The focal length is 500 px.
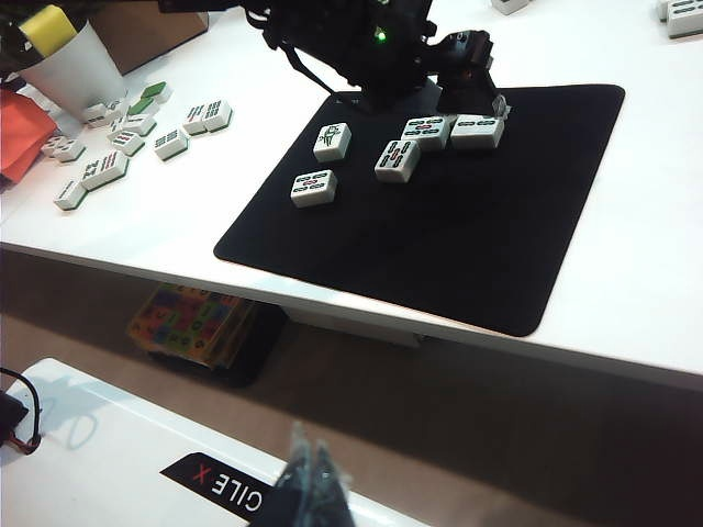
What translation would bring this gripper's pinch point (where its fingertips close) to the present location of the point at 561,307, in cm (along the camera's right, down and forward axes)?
(15.7, -0.4, 26.9)

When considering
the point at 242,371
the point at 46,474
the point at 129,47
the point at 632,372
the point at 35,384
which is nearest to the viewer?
the point at 632,372

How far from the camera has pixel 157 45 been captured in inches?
41.18

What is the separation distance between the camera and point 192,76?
0.926 m

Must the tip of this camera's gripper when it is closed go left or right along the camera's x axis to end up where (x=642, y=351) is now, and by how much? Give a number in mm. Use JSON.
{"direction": "right", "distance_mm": 192}

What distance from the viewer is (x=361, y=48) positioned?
374 millimetres

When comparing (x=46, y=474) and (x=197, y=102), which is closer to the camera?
(x=46, y=474)

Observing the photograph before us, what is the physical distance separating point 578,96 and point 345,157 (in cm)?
25.1

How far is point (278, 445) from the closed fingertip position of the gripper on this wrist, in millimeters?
1264

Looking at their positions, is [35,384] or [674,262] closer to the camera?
[674,262]

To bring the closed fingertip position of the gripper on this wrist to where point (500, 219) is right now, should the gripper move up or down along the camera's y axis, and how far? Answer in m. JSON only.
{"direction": "up", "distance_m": 0.075}

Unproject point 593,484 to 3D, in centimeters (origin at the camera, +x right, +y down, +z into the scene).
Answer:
(45.1, 42.7, 96.1)

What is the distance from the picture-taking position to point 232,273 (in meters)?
0.534

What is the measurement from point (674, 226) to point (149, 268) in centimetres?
53.4

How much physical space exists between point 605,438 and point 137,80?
1.187 metres

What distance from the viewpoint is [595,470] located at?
0.973 m

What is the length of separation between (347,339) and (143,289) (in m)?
0.923

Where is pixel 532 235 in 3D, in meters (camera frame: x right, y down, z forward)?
(0.143, -0.022, 0.411)

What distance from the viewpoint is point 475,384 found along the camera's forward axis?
1172 millimetres

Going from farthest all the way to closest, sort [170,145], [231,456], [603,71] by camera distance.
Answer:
[170,145] → [603,71] → [231,456]

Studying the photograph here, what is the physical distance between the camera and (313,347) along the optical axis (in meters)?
1.416

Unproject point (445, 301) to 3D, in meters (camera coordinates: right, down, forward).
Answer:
(0.071, 0.032, 0.403)

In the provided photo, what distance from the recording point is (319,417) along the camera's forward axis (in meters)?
1.273

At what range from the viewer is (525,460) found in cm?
103.2

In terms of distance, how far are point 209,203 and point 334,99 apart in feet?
0.713

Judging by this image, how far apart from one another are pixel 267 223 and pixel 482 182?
0.789 ft

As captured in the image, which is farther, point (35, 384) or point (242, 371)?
point (242, 371)
